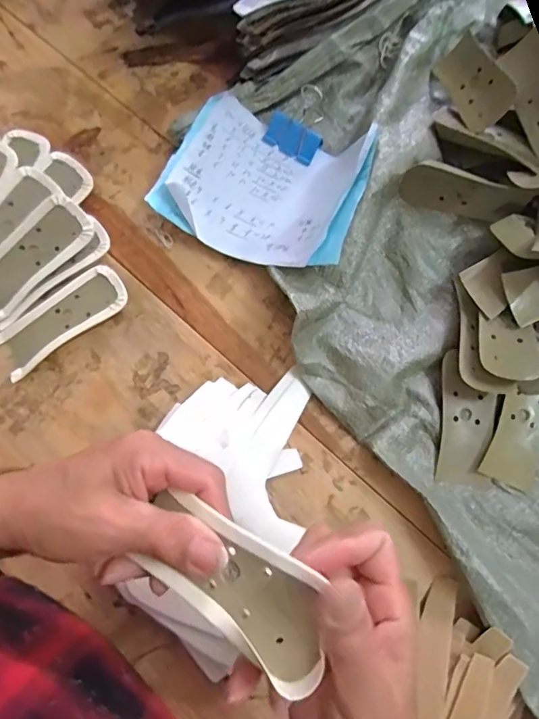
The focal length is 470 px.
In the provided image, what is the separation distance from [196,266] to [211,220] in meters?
0.043

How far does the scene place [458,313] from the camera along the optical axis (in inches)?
15.63

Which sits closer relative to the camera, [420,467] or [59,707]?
[59,707]

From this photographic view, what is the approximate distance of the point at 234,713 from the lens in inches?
13.18

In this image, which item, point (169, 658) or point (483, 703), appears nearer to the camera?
point (483, 703)

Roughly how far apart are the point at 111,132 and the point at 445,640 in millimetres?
517

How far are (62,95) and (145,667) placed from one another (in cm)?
51.8

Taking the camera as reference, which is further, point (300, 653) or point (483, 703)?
point (483, 703)

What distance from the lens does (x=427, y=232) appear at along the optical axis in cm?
41.5

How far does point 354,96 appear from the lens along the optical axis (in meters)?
0.463

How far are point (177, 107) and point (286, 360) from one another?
0.282 m

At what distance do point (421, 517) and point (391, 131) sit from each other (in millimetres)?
325

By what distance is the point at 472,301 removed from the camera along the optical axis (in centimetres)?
38.4

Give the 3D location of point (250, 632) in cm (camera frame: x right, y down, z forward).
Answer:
(-0.9, 12.4, 21.5)

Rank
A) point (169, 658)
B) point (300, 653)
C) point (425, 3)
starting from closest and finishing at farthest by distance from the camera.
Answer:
point (300, 653) → point (169, 658) → point (425, 3)

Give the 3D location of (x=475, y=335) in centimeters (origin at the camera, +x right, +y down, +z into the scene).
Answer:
(16.4, -1.9, 37.5)

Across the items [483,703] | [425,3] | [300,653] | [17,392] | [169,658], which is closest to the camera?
[300,653]

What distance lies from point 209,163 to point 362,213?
15.0cm

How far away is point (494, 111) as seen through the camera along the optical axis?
408 millimetres

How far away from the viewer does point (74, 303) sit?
0.404 meters

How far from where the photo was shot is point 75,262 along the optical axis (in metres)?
0.409

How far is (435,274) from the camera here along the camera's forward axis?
411 millimetres

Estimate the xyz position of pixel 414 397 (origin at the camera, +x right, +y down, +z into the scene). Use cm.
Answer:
(11.8, 3.0, 38.3)
